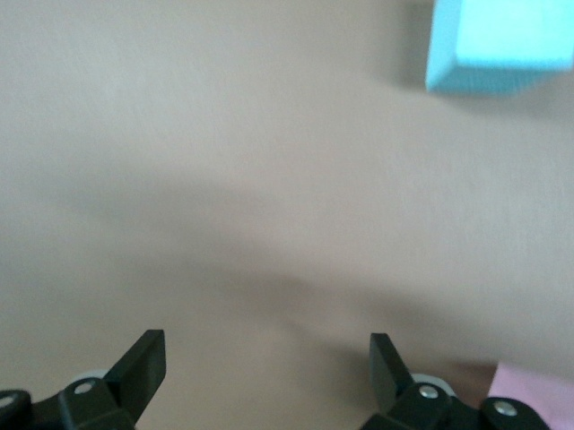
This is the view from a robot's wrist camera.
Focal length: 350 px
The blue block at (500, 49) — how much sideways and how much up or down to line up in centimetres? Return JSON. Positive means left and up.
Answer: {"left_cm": -12.5, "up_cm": 15.2}
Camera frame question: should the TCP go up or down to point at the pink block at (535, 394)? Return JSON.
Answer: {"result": "down"}
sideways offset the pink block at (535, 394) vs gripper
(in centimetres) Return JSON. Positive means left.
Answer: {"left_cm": -18.9}
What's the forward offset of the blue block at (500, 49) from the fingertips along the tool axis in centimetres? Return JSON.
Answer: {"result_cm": 3.7}
